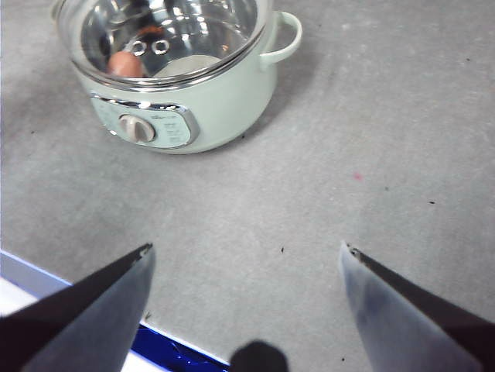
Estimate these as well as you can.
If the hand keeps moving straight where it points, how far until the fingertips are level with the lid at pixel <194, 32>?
41.2 cm
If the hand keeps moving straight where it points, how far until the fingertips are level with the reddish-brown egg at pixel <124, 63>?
33.2 cm
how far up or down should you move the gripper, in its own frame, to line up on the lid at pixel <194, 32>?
9.4 cm up
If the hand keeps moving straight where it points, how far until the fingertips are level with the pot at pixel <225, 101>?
26.9 cm
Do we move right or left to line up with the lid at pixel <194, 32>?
left
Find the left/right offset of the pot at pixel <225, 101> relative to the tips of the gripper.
3.0 cm to the left
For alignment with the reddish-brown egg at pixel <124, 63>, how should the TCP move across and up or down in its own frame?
15.4 cm to the left and 5.5 cm up
